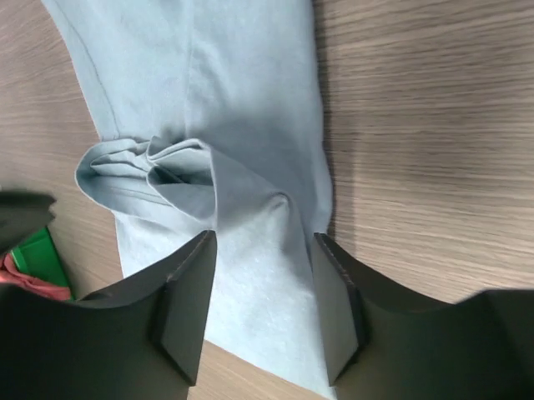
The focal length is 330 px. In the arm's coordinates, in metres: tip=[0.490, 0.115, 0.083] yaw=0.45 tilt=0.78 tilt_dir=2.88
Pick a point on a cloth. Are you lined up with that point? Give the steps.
Cloth: at (201, 87)
Spot straight below the gripper: (320, 201)
Offset right in the picture: about -0.089 m
Offset up in the picture: about 0.060 m
Picture right, in the arm's axes = (cos(yaw), sin(yaw)) = (cos(0.45), sin(0.45)) = (0.900, 0.435)
Picture up, in the arm's axes = (-sin(yaw), cos(yaw)) = (-0.435, 0.900)
Move = offset right * picture right + offset up * picture up = -0.089 * (0.900, 0.435) + 0.060 * (-0.435, 0.900) = (-0.106, 0.015) m
New position = tip + move = (0.490, 0.115) + (-0.106, 0.015) = (0.384, 0.130) m
Length of the move = sqrt((-0.106)^2 + 0.015^2) = 0.107 m
Lined up (within 0.02 m)? 0.107 >= 0.02, so no
